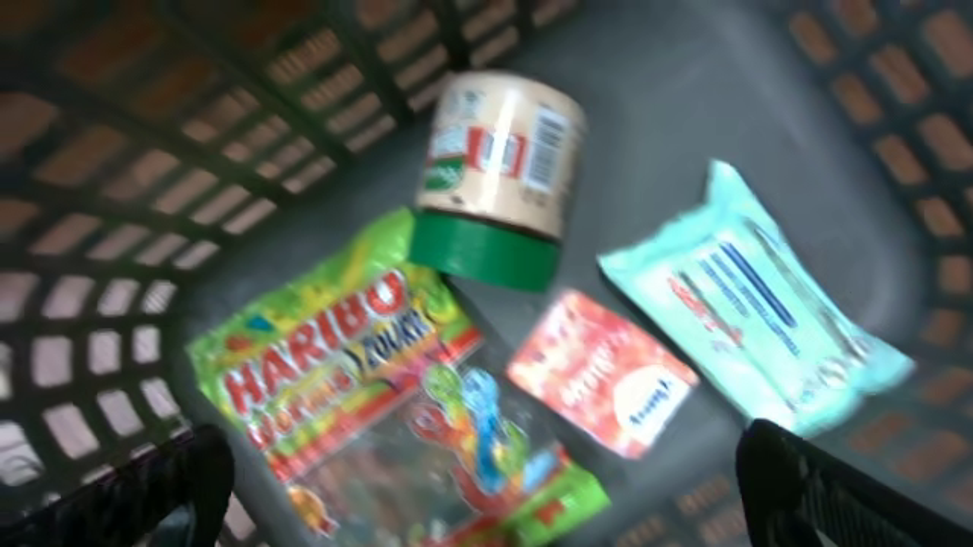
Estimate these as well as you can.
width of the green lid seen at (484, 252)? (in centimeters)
2.2 centimeters
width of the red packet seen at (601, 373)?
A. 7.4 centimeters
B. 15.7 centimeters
A
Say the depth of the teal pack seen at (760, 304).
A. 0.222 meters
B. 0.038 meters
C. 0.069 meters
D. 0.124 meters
A
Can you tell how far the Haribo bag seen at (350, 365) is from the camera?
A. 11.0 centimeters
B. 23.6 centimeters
B
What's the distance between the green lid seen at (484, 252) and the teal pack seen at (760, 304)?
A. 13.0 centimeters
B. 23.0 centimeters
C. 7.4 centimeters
A
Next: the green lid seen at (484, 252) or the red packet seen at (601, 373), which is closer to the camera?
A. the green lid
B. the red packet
A
